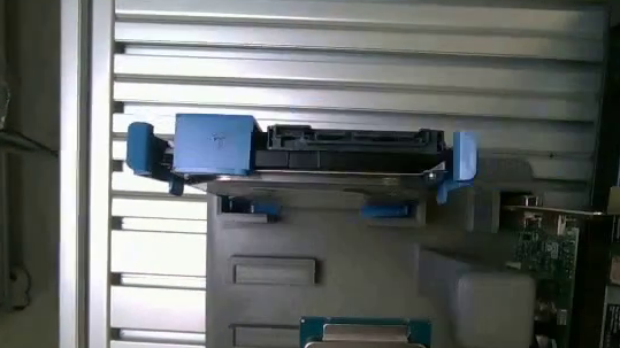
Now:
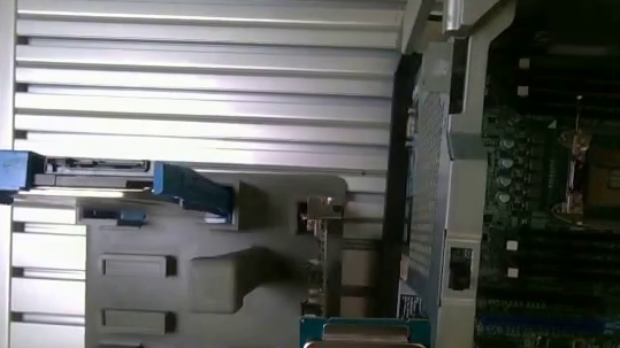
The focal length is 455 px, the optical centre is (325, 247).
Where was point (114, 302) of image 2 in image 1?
[245, 317]
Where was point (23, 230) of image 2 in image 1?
[121, 227]
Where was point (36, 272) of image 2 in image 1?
[137, 279]
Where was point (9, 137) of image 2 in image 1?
[107, 110]
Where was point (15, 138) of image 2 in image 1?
[114, 111]
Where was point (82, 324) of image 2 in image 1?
[200, 343]
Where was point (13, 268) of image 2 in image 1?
[111, 274]
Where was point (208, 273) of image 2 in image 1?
[495, 295]
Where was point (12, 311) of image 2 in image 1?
[110, 327]
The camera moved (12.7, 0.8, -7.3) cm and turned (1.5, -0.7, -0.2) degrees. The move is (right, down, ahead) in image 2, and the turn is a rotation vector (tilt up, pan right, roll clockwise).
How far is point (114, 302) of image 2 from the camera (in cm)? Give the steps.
In image 1: (245, 317)
Lens distortion: small
Without the rotation = (245, 317) rotated by (-1.5, 0.7, 0.2) degrees = (250, 329)
Disparity in x = 250 − 114 = 136 px
Pixels from centre = 250 − 325 = -75 px
Depth = (focal length × move right − pixels from centre × move ahead) / disparity = (455 × 12.7 − (-75) × (-7.3)) / 136 = (5778.5 − 547.5) / 136 = 5231 / 136 = 38.5 cm
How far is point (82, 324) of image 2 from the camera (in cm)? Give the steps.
In image 1: (200, 343)
Lens distortion: small
Without the rotation = (200, 343) rotated by (-1.5, 0.7, 0.2) degrees = (205, 355)
Disparity in x = 205 − 82 = 123 px
Pixels from centre = 205 − 325 = -120 px
Depth = (focal length × move right − pixels from centre × move ahead) / disparity = (455 × 12.7 − (-120) × (-7.3)) / 123 = (5778.5 − 876) / 123 = 4902.5 / 123 = 39.9 cm
